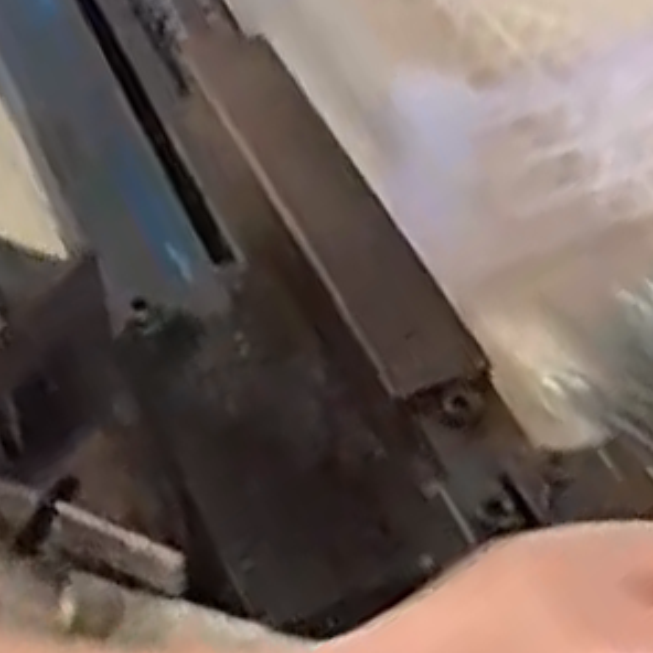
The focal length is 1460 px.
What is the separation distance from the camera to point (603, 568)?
0.238m

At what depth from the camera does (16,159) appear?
0.632 metres

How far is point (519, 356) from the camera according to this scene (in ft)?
1.934

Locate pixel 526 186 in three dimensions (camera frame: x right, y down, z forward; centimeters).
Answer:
(8.1, -5.7, 59.0)

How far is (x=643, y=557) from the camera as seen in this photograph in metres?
0.239

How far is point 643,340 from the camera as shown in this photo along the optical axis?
58.6 centimetres

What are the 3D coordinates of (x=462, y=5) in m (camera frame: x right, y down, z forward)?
(0.070, -0.165, 0.746)

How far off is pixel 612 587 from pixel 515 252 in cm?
37.9

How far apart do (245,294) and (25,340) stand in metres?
0.105

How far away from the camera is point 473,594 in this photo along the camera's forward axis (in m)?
0.242

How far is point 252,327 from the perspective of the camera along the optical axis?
0.539 m

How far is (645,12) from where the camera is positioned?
2.436 feet

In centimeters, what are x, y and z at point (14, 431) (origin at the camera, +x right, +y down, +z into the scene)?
(-9.7, 3.3, 46.4)

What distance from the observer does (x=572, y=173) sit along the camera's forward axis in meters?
0.587
